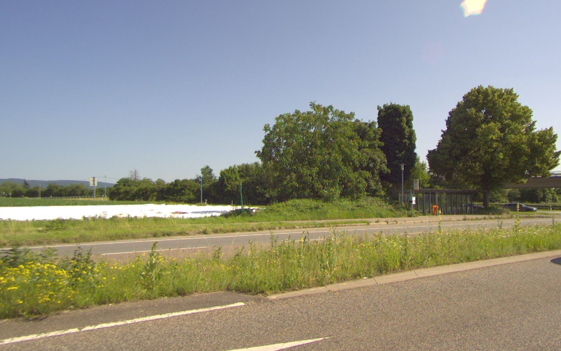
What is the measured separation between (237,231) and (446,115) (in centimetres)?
3741

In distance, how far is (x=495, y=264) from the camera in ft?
23.9

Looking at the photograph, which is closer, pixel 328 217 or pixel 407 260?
pixel 407 260

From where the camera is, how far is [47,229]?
14269 millimetres

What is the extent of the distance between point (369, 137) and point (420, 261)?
3566 centimetres

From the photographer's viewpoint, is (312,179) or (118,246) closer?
(118,246)

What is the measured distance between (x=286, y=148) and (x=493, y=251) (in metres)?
24.3

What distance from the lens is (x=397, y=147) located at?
42.8 m

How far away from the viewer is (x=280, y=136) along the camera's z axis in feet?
109

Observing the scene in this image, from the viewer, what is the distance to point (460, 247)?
7.91 meters

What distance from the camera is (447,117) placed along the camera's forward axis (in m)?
44.5

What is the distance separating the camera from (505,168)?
137ft

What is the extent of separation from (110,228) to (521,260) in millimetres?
14497

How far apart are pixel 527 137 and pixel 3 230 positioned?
146 feet

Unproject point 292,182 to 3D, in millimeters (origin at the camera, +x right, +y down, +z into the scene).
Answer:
(1047, 576, 30984)

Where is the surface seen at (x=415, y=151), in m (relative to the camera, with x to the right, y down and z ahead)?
(19.46, -3.36, 51.64)

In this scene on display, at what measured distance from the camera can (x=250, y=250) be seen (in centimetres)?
675

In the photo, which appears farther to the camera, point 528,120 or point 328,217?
point 528,120

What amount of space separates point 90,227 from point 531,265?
593 inches

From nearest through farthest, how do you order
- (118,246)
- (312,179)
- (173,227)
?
(118,246) < (173,227) < (312,179)

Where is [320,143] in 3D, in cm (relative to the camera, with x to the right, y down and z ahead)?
(412, -314, 3673)

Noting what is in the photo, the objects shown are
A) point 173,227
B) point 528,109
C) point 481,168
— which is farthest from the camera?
point 528,109

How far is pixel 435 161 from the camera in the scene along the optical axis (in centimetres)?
4178
